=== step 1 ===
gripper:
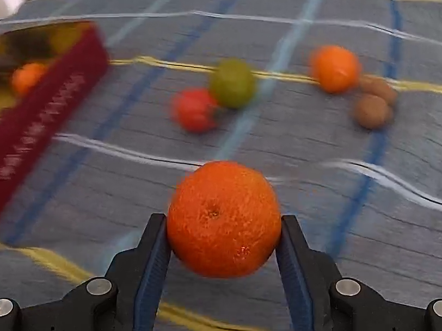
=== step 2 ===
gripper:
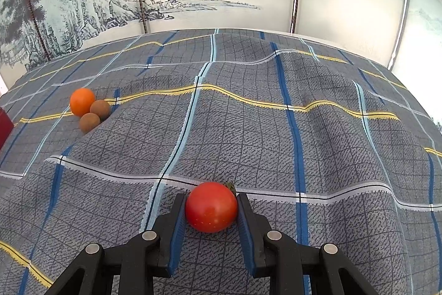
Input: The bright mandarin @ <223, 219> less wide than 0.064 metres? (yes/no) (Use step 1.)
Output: yes
